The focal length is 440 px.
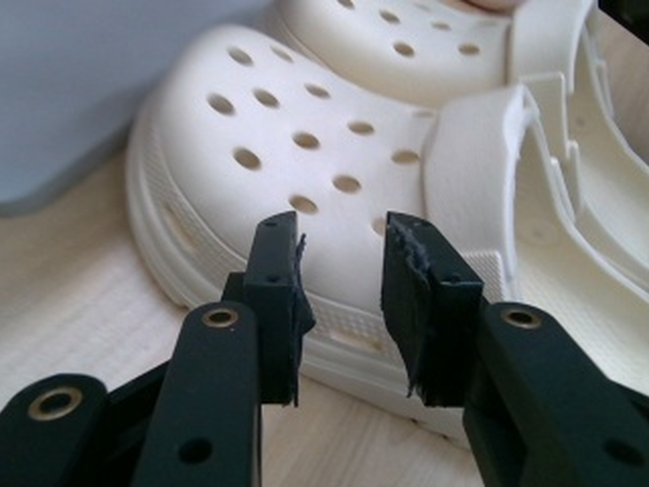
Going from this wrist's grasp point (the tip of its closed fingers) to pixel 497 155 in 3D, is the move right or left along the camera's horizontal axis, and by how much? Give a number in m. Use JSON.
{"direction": "right", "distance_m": 0.049}

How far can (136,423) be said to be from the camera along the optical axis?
65 millimetres

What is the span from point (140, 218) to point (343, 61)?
110 millimetres

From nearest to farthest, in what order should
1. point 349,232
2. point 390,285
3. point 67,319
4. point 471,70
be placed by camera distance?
1. point 390,285
2. point 349,232
3. point 67,319
4. point 471,70

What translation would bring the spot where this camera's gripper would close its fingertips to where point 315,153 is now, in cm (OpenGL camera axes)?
(-0.6, 3.3, -3.9)

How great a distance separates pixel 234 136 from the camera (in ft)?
0.479

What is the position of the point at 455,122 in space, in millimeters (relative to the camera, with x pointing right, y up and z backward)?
(42, 39, -146)

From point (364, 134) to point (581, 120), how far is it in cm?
12.2

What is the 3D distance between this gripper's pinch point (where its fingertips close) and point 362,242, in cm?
2.3

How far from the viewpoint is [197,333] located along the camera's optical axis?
0.225 ft

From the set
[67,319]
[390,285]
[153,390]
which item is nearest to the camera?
[153,390]

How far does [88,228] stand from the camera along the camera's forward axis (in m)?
0.178

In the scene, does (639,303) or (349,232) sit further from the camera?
(639,303)

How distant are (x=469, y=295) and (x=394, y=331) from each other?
0.082 ft

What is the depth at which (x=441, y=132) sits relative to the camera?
0.146 m

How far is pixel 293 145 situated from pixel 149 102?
0.206 feet

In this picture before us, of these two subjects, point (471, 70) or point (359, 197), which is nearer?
point (359, 197)

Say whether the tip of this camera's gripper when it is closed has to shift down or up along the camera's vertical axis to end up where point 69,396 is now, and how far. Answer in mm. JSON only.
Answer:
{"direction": "down", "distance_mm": 19}

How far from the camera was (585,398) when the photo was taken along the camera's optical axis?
0.058 metres

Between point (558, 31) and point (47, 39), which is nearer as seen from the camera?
point (558, 31)

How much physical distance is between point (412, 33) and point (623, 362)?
0.532 feet

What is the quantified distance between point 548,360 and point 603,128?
19.3 centimetres

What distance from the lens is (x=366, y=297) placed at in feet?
0.427

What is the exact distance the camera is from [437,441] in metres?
0.190

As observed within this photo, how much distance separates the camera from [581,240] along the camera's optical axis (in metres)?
0.173

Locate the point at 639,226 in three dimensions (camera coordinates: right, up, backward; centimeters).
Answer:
(15.1, 0.8, -22.0)

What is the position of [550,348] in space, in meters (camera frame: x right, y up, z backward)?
(0.034, -0.016, -0.068)
